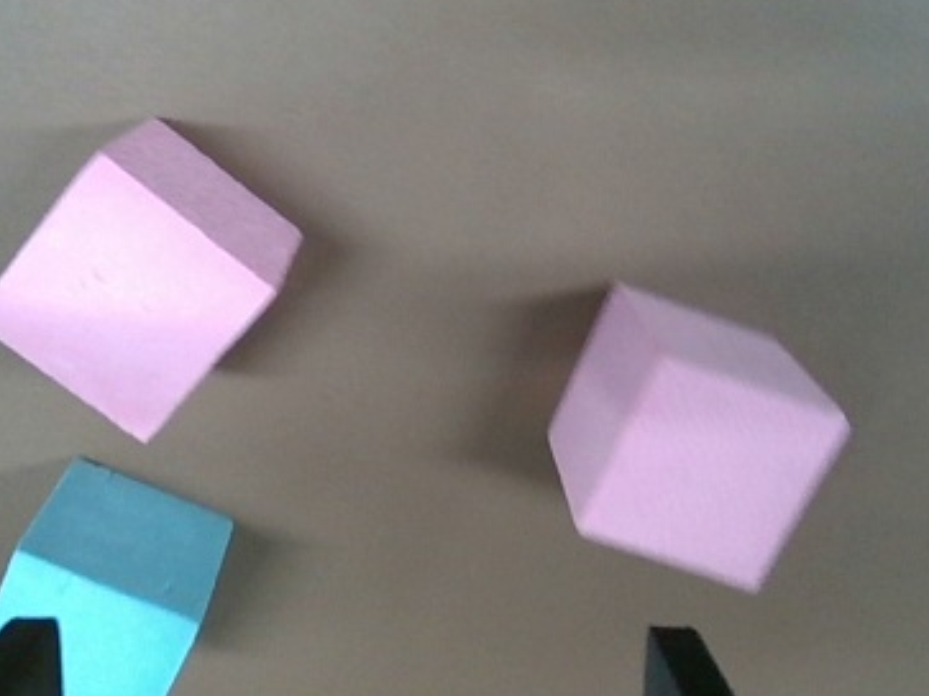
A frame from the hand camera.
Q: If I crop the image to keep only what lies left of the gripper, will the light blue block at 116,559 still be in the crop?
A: Yes
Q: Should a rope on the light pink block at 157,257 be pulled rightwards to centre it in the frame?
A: Yes
